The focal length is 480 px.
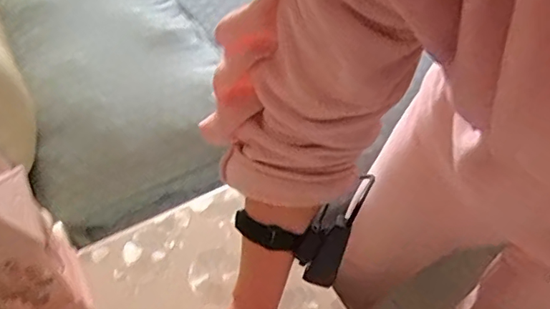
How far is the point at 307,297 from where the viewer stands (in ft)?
2.081

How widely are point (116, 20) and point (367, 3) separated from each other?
76.2 cm

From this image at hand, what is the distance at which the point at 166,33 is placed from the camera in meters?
0.941

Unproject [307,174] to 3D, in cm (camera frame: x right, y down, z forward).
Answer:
(2.7, 1.9, 44.7)

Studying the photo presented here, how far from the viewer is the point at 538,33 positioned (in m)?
0.263

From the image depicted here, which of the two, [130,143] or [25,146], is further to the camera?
[130,143]

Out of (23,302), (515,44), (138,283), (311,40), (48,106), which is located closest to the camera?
(515,44)

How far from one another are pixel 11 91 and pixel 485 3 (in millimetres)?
603

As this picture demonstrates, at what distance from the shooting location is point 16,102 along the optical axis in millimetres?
655

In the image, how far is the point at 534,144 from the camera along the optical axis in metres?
0.337

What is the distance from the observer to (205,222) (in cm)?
68.5

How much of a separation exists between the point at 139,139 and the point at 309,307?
0.376m

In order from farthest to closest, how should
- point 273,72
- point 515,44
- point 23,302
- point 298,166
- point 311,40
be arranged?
point 23,302 > point 298,166 > point 273,72 > point 311,40 > point 515,44

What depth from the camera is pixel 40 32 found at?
87.5 cm

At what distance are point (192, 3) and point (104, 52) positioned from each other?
0.322 meters

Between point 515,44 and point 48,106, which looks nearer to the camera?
point 515,44

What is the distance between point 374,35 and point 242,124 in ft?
0.538

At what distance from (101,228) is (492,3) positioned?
65.6 centimetres

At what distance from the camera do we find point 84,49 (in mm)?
864

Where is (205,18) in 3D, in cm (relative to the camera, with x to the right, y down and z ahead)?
(-16.2, -31.1, 111.2)

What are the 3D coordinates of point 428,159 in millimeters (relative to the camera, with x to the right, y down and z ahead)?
(169, 8, 599)

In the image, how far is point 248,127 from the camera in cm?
44.5

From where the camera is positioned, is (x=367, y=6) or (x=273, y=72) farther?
(x=273, y=72)
